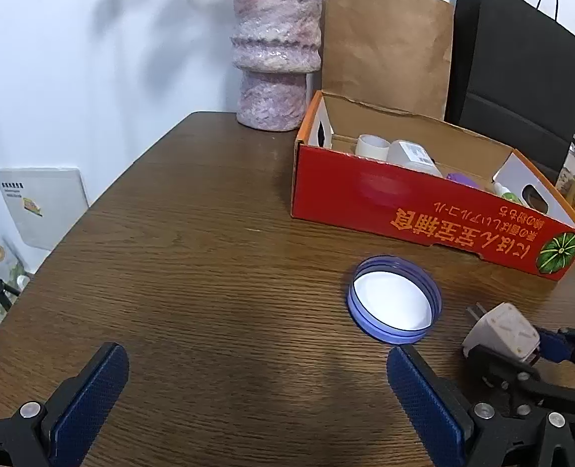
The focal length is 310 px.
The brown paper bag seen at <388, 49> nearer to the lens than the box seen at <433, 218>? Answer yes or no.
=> No.
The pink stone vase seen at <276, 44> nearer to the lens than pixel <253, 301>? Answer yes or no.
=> No.
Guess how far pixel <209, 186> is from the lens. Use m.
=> 0.298
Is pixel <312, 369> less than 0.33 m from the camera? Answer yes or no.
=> Yes.
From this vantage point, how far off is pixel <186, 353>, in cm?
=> 15.6
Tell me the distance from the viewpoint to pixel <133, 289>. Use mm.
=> 187
